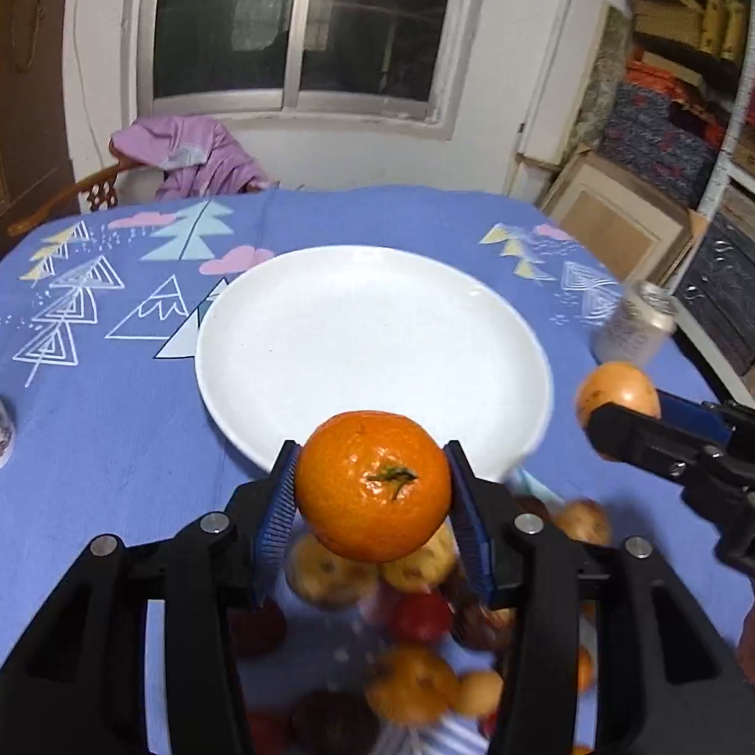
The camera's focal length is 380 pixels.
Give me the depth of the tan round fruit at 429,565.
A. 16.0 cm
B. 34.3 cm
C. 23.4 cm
A
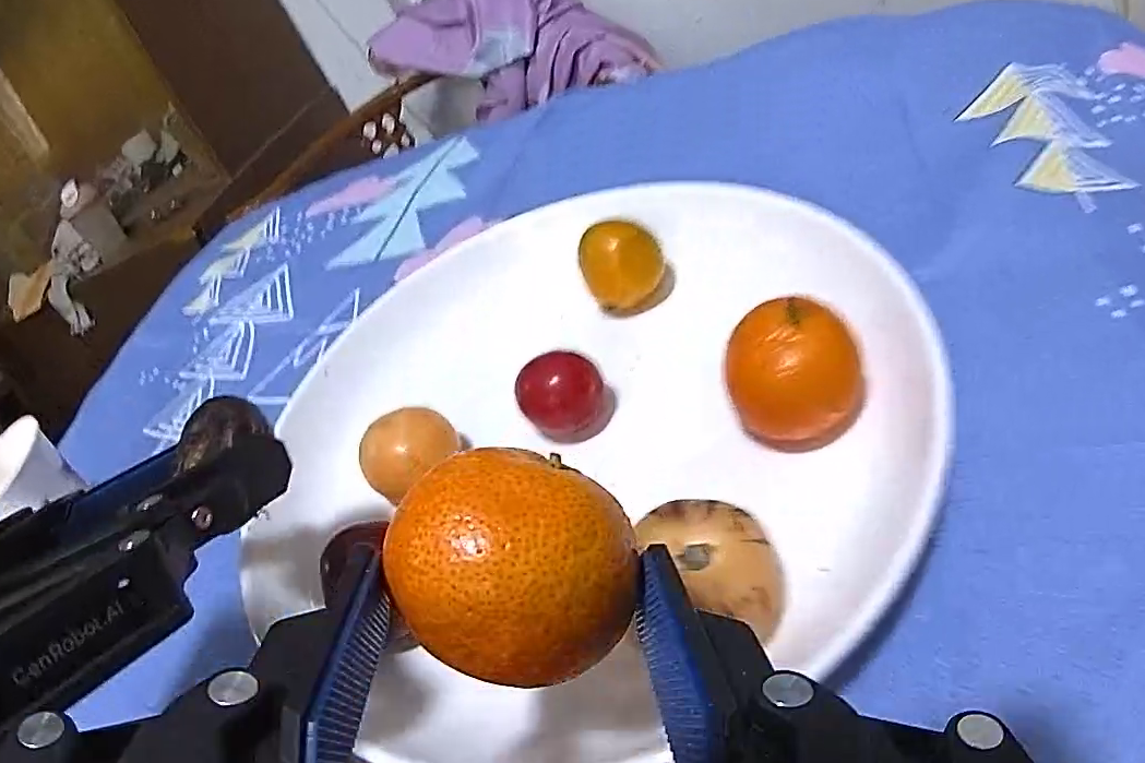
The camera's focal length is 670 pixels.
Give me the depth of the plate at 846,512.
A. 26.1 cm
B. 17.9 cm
B
